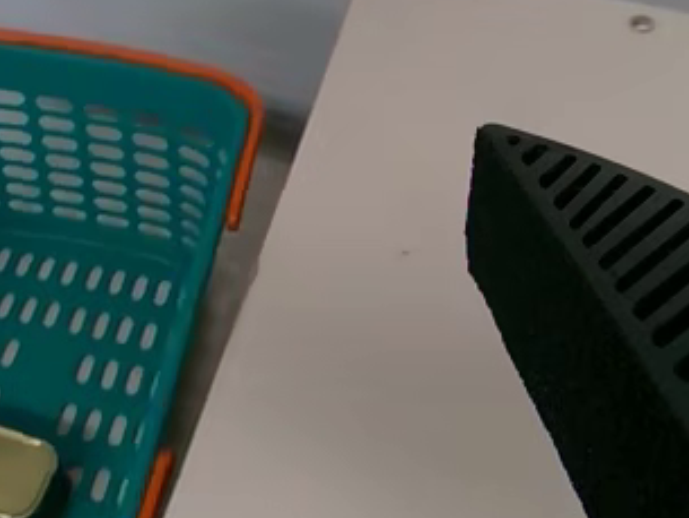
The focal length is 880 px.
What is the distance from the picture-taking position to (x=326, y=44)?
0.679 m

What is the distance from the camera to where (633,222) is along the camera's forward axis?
103 millimetres

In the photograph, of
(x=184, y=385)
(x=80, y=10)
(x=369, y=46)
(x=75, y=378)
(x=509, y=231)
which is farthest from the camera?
(x=80, y=10)

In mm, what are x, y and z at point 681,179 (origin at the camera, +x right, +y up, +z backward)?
(169, 42, -467)

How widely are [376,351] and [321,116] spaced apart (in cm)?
13.6

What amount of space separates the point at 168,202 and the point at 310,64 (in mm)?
172

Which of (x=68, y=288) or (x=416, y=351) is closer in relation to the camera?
(x=416, y=351)

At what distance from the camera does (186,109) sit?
0.547m

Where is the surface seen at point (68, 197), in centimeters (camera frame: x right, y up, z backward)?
(-20.5, 4.5, -63.8)

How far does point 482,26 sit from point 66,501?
0.386m

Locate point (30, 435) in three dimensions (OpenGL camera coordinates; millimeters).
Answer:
(-208, -116, -581)

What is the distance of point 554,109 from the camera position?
1.590ft

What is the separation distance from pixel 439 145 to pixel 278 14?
0.261 m

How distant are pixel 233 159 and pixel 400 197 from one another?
9.7 centimetres

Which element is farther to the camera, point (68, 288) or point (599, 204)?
point (68, 288)

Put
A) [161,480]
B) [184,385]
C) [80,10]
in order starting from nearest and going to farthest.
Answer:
1. [161,480]
2. [184,385]
3. [80,10]

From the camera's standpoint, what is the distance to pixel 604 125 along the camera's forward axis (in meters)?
0.482

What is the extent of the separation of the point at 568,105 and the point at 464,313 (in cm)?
14.8

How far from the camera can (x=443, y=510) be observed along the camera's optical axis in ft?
1.190

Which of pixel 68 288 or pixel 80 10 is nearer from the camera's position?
pixel 68 288

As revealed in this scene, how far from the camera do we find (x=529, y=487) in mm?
372

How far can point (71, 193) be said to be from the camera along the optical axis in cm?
63.3

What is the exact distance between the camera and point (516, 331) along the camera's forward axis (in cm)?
12.0
